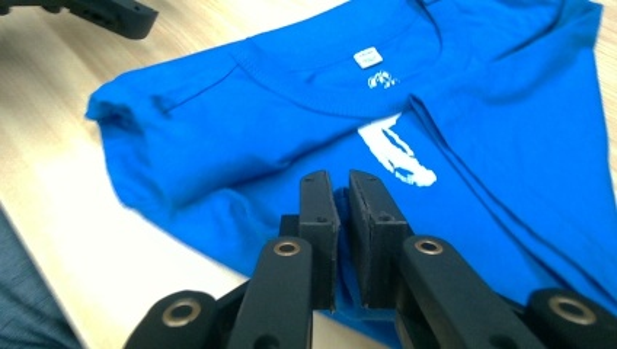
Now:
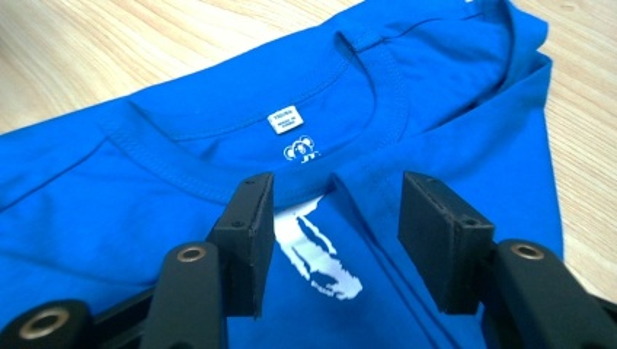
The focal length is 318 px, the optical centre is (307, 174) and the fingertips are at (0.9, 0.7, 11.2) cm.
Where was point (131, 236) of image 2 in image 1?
[263, 130]
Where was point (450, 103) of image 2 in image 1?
[507, 43]
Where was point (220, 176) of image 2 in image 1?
[322, 95]
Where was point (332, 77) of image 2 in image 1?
[405, 26]
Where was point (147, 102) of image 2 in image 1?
[262, 44]
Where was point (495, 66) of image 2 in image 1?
[549, 10]
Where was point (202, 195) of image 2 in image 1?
[311, 107]
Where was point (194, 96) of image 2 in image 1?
[296, 41]
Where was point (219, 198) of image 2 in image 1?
[323, 109]
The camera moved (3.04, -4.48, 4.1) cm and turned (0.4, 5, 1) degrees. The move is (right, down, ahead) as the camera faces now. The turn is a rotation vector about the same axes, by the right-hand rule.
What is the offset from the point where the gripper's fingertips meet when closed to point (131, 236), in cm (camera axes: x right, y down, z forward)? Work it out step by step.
Same point in image 1: (263, 130)
Lens distortion: small
Corrected for the turn = (263, 130) rotated by (-0.4, -5, -1) degrees = (234, 133)
Parallax in x = 234 - 131 = 103 px
Pixels from centre = 234 - 307 = -73 px
Depth = (focal length * move right - pixels from centre * move ahead) / parallax = (318 * 3.04 - (-73) * 4.1) / 103 = (966.72 - (-299.3)) / 103 = 1266.02 / 103 = 12.3 cm
Right of the camera = (x - centre x) * depth / focal length = (131 - 307) * 12.3 / 318 = -6.8 cm
Down from the camera = (y - centre y) * depth / focal length = (236 - 174) * 12.3 / 318 = 2.4 cm
Offset = (right, down, depth) - fingertips = (-6.8, 2.4, 12.3) - (0.9, 0.7, 11.2) = (-7.7, 1.7, 1.1) cm
If I closed now, would that point be between the fingertips? no
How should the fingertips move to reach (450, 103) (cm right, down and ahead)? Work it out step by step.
Same point in image 1: (507, 43)
Lens distortion: small
Corrected for the turn = (507, 43) rotated by (-0.4, -5, -1) degrees = (468, 49)
Parallax in y = 49 - 103 = -54 px
Pixels from centre = 49 - 174 = -125 px
Depth = (focal length * move down - pixels from centre * move ahead) / parallax = (318 * (-4.48) - (-125) * 4.1) / (-54) = (-1424.64 - (-512.5)) / (-54) = -912.14 / (-54) = 16.9 cm
Right of the camera = (x - centre x) * depth / focal length = (450 - 307) * 16.9 / 318 = 7.6 cm
Down from the camera = (y - centre y) * depth / focal length = (103 - 174) * 16.9 / 318 = -3.8 cm
Offset = (right, down, depth) - fingertips = (7.6, -3.8, 16.9) - (0.9, 0.7, 11.2) = (6.7, -4.5, 5.7) cm
If I closed now, would that point be between the fingertips? no
